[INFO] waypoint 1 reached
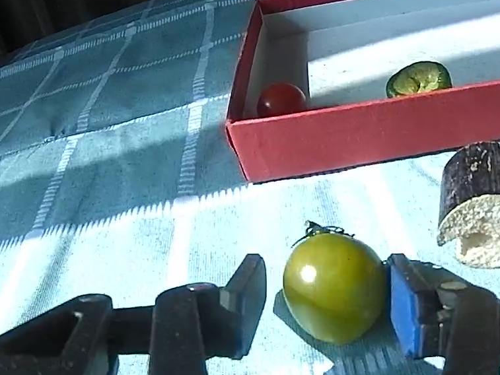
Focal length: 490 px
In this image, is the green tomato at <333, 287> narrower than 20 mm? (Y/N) N
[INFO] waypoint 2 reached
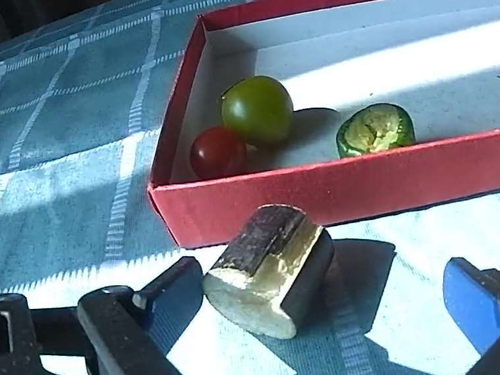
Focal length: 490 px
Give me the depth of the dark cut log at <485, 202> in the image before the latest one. The dark cut log at <485, 202> in the image before the latest one sits about 154 mm away.
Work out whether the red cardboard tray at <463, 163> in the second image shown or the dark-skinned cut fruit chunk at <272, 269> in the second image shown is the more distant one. It would be the red cardboard tray.
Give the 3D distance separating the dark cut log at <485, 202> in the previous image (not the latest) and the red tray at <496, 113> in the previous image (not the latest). roughly 72 mm
